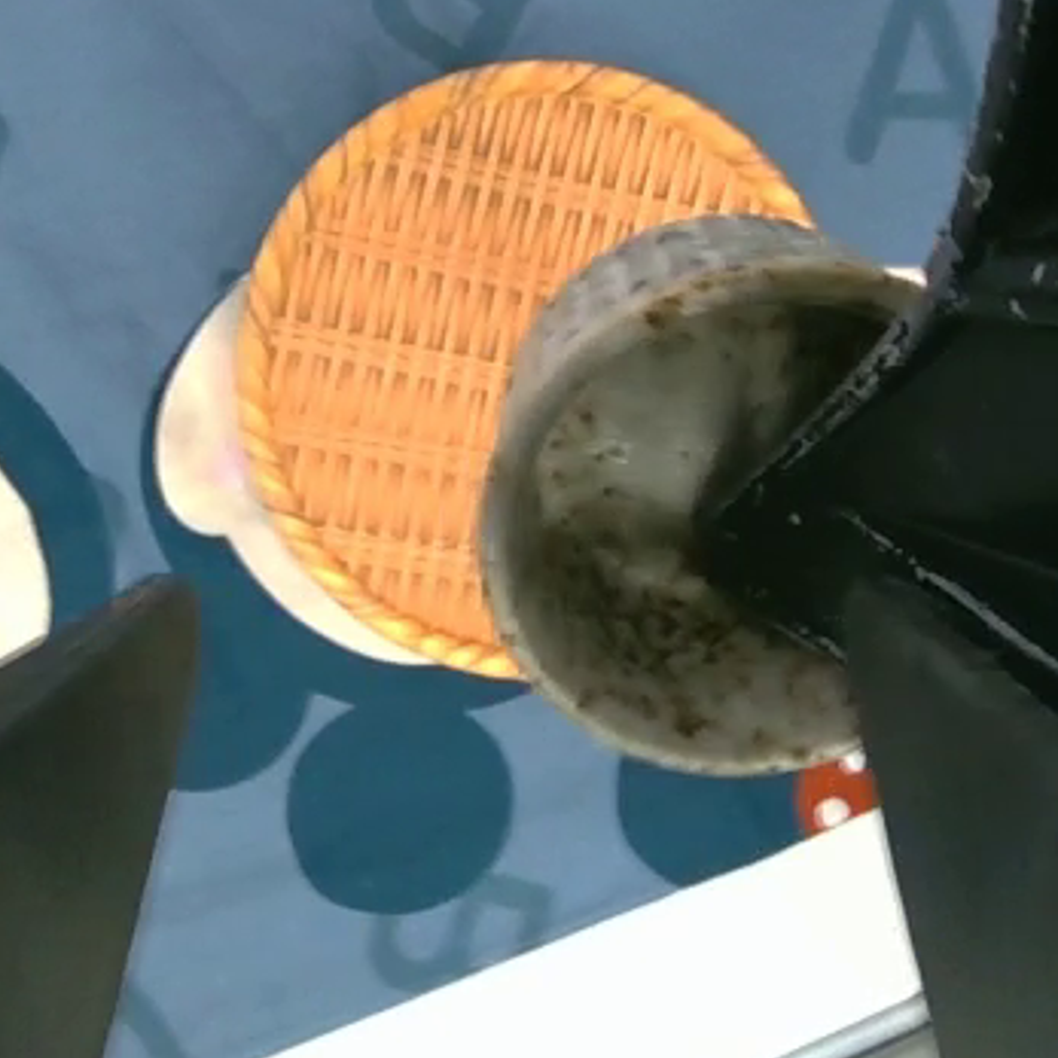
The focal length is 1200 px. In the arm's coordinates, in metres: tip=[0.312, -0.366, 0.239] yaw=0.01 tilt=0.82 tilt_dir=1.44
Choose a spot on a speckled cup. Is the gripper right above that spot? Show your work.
Speckled cup: pixel (681, 358)
Spot straight below the gripper: (517, 606)
Offset right in the picture ≈ 0.019 m
Offset up in the picture ≈ 0.031 m
Picture right, in the arm's axes = (cos(yaw), sin(yaw)) = (cos(0.01), sin(0.01)) = (1.000, 0.010)
Picture up, in the arm's axes = (-sin(yaw), cos(yaw)) = (-0.010, 1.000)
Move = offset right * picture right + offset up * picture up = 0.019 * (1.000, 0.010) + 0.031 * (-0.010, 1.000) = (0.019, 0.031) m
Goal = tip + move = (0.312, -0.366) + (0.019, 0.031) = (0.331, -0.335) m
Distance to move = sqrt(0.019^2 + 0.031^2) = 0.036 m
Lined up (within 0.02 m)? 0.036 >= 0.02, so no
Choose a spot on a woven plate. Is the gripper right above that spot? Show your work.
Woven plate: pixel (416, 251)
Spot straight below the gripper: (517, 606)
Offset right in the picture ≈ -0.002 m
Offset up in the picture ≈ 0.065 m
Picture right, in the arm's axes = (cos(yaw), sin(yaw)) = (cos(0.01), sin(0.01)) = (1.000, 0.010)
Picture up, in the arm's axes = (-sin(yaw), cos(yaw)) = (-0.010, 1.000)
Move = offset right * picture right + offset up * picture up = -0.002 * (1.000, 0.010) + 0.065 * (-0.010, 1.000) = (-0.003, 0.065) m
Goal = tip + move = (0.312, -0.366) + (-0.003, 0.065) = (0.309, -0.301) m
Distance to move = sqrt((-0.003)^2 + 0.065^2) = 0.065 m
Lined up (within 0.02 m)? 0.065 >= 0.02, so no
